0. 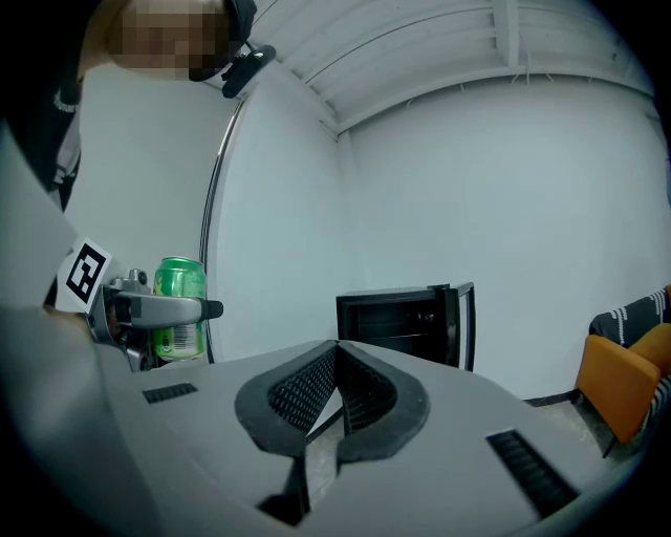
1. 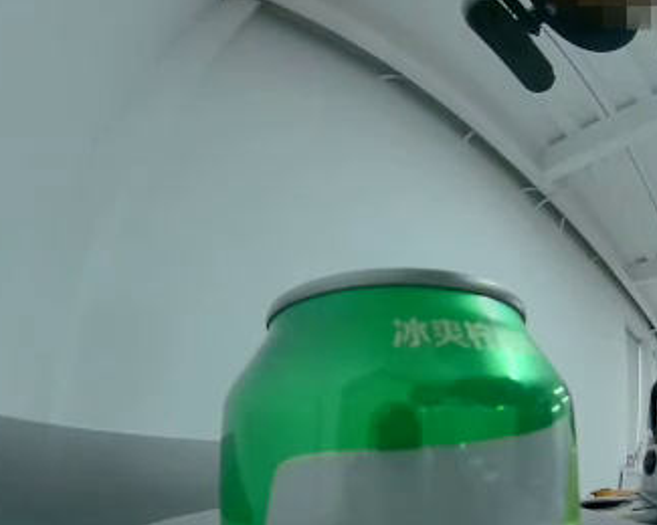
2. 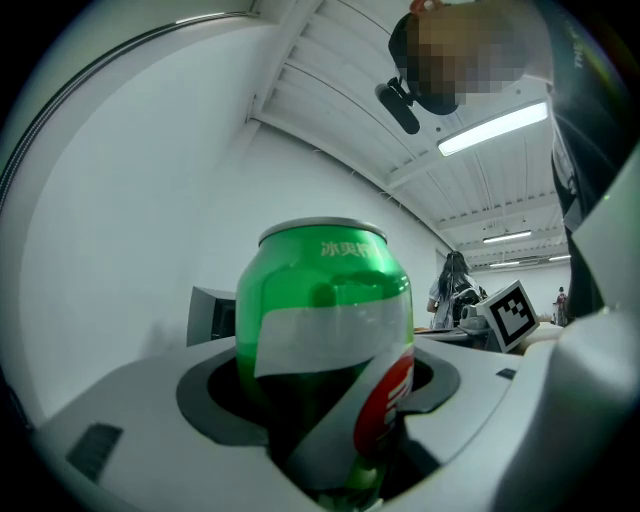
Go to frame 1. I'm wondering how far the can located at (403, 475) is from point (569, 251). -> approx 102.0 inches
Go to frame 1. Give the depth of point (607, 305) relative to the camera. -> Point (607, 305) sits about 81.5 inches away.
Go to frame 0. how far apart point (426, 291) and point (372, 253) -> It's about 33.0 inches.
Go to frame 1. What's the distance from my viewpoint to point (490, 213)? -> Depth: 61.9 inches.
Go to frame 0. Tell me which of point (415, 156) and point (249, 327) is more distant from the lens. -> Looks like point (415, 156).
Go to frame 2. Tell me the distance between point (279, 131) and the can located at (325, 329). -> Straight line: 81.3 inches.
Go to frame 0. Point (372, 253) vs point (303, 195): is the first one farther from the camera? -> Yep
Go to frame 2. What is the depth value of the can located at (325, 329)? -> That's 2.6 inches.
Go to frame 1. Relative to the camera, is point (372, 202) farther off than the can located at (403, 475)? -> Yep
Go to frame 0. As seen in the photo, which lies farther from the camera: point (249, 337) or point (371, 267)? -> Point (371, 267), I'd say.
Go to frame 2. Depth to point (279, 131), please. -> Roughly 56.0 inches.
